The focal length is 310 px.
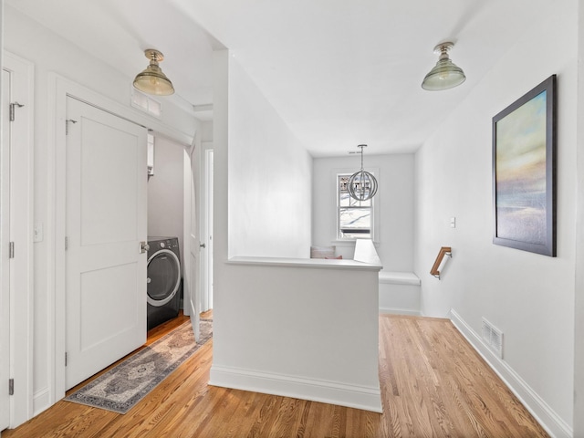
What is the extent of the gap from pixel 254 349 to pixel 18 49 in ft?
7.61

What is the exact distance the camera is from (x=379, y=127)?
397 centimetres

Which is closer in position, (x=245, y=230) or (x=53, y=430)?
(x=53, y=430)

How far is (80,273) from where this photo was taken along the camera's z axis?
2.20m

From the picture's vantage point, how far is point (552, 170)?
5.58 feet

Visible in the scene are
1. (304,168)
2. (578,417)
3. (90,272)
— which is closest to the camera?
(578,417)

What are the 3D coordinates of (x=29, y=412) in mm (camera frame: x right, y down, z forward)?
(-1550, 1145, 1828)

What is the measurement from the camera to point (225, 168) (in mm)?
2186

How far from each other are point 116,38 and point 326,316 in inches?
90.6

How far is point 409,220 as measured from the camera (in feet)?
18.4

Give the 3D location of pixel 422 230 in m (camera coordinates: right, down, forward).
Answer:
(2.02, 0.18, 4.78)

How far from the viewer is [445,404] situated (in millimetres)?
1947

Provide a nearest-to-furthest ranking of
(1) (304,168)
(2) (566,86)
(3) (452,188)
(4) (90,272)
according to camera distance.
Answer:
(2) (566,86), (4) (90,272), (3) (452,188), (1) (304,168)

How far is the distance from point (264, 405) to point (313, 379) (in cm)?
35

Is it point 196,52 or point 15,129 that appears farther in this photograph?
point 196,52

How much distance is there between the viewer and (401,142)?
478cm

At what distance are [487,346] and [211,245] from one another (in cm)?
297

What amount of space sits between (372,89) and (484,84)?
896mm

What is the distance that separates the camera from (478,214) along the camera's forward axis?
8.71ft

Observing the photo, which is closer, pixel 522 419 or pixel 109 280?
pixel 522 419

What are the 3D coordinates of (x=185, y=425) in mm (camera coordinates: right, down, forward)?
(-607, 1180, 1768)

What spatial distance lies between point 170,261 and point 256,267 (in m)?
1.85

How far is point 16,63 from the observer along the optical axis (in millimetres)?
1763
